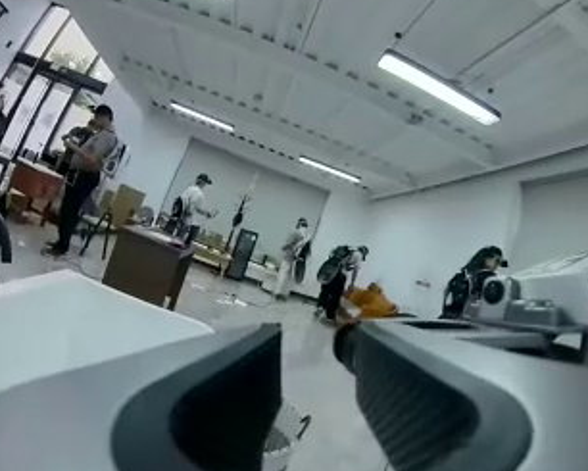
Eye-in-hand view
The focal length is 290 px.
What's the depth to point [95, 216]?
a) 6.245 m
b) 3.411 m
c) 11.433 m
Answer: b) 3.411 m
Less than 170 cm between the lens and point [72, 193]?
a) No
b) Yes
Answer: a) No
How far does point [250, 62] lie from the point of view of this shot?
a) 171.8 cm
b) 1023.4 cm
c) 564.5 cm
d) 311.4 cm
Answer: d) 311.4 cm
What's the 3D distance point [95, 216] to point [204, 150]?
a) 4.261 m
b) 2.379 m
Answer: b) 2.379 m
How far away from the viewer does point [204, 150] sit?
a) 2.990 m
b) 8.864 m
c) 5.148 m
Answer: c) 5.148 m
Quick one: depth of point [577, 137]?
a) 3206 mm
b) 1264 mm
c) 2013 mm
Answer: c) 2013 mm
